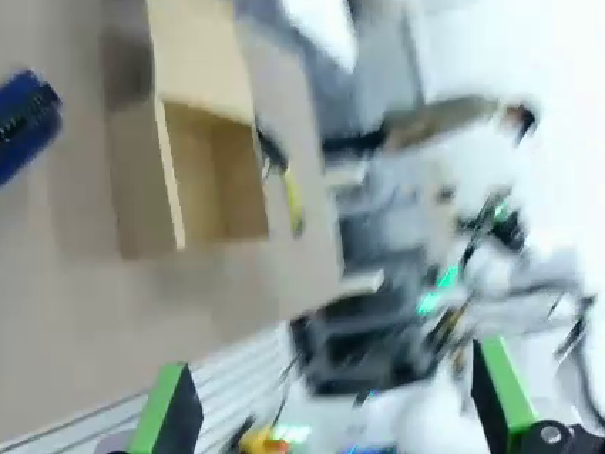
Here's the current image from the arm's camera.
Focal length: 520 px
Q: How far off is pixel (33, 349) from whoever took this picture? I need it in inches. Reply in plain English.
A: From the viewpoint of this photo, pixel (33, 349) is 17.7 inches away.
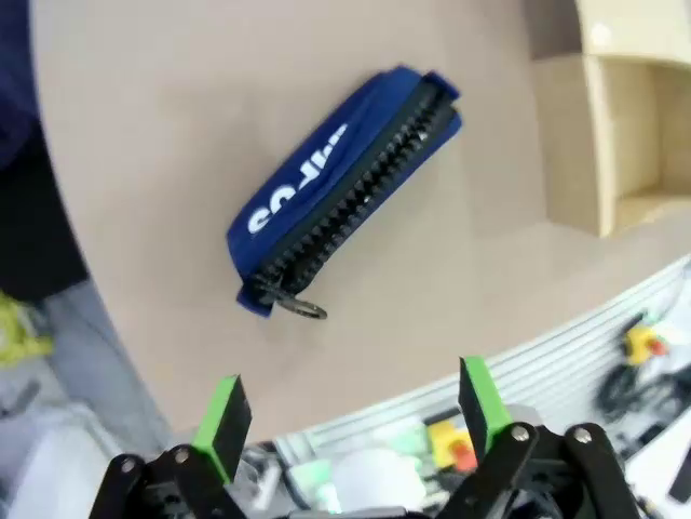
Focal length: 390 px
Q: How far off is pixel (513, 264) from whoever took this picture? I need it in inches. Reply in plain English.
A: From the viewpoint of this photo, pixel (513, 264) is 16.3 inches away.
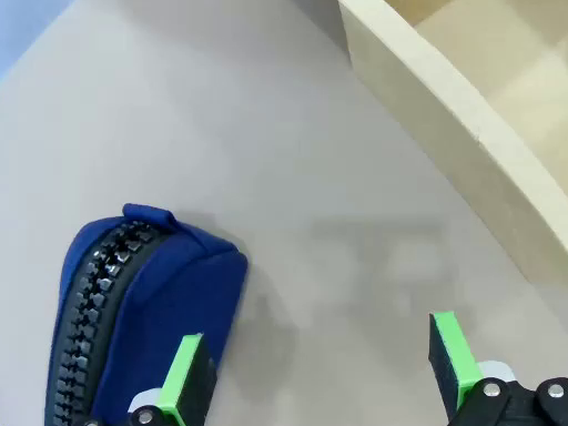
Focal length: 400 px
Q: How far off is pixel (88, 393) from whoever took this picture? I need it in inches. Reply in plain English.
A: From the viewpoint of this photo, pixel (88, 393) is 6.7 inches away.
